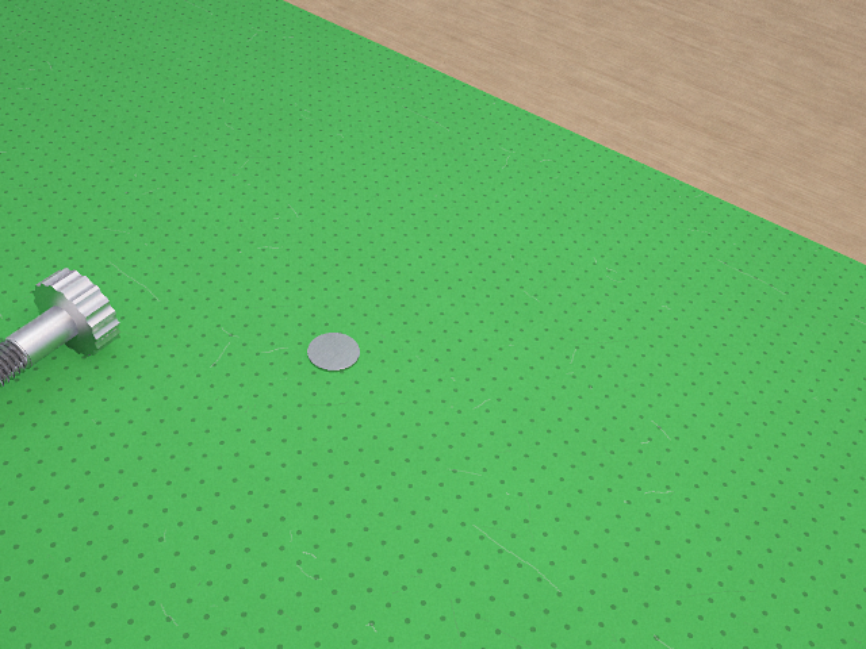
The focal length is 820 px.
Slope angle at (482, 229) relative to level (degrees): 0°
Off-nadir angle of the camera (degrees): 46°
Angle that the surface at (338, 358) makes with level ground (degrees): 0°
